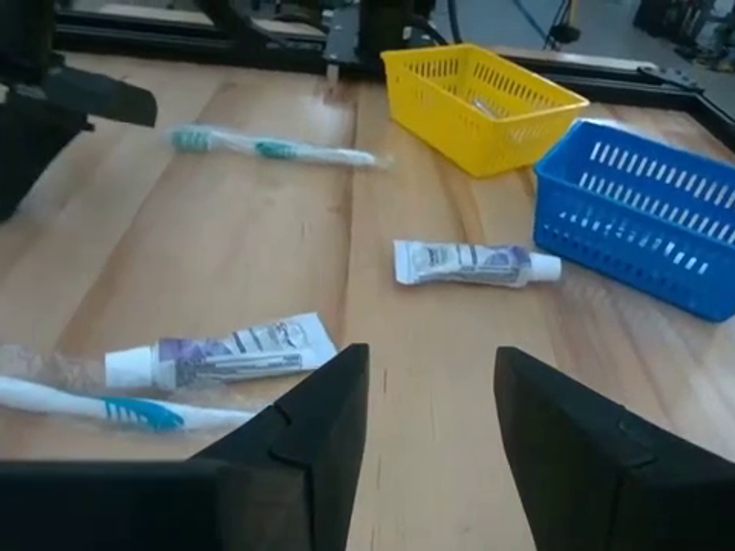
If the gripper moves right, does it get farther from the tube @ [507, 267]? -> No.
Going sideways, which direction moves the gripper away from the toothbrush @ [13, 392]: right or left? -> Right.
To place the tube @ [507, 267] at the blue bin @ [731, 250], which direction across the image would it travel, left or right? -> Right.
Up or down in the image: which way must the blue bin @ [731, 250] move to reach the toothbrush @ [13, 392]? -> Down.
